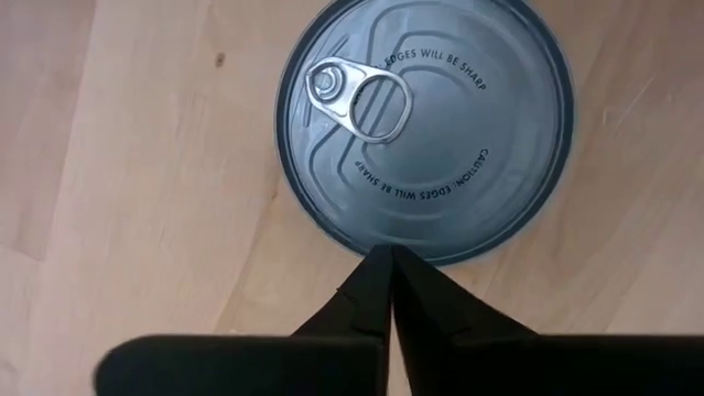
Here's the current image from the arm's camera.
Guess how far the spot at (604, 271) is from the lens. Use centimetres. 14.0 cm
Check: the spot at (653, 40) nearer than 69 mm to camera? No
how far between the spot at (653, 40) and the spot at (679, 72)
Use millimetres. 15 mm
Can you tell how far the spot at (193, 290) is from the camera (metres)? 0.168 m
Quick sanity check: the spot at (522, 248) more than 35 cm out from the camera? No
